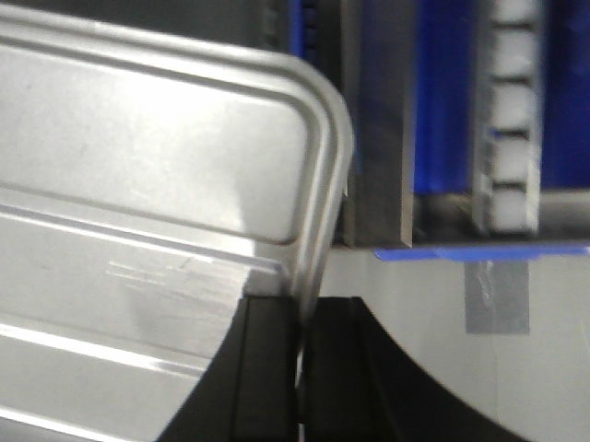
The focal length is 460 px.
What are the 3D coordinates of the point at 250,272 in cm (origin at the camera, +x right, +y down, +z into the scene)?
(-1.1, 1.7, 11.6)

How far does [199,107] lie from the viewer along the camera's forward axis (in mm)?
104

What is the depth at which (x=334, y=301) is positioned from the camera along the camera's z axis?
0.347 ft

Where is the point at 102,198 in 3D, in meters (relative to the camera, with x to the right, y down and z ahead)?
(-0.048, -0.002, 0.115)

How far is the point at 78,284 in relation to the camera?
0.411ft

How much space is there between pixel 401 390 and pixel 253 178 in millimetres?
58

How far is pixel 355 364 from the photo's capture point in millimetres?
83

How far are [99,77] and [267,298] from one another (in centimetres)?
6.4

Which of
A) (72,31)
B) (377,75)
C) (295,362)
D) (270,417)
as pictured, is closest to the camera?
(270,417)

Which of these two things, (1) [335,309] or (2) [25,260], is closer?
(1) [335,309]

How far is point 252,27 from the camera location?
13.11 inches

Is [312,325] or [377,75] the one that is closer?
[312,325]

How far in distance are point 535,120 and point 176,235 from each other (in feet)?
0.87

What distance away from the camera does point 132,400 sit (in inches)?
5.27

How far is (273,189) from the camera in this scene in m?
0.11

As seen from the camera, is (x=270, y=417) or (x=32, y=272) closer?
(x=270, y=417)

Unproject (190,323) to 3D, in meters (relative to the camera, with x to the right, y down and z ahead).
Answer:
(-0.028, 0.032, 0.125)

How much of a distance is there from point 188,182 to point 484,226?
0.818 ft

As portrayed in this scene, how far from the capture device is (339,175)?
116mm

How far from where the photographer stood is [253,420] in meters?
0.07

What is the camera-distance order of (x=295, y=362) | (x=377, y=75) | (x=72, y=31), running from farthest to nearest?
1. (x=377, y=75)
2. (x=72, y=31)
3. (x=295, y=362)

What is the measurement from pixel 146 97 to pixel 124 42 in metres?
0.02

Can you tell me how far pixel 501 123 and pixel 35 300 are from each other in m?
0.28
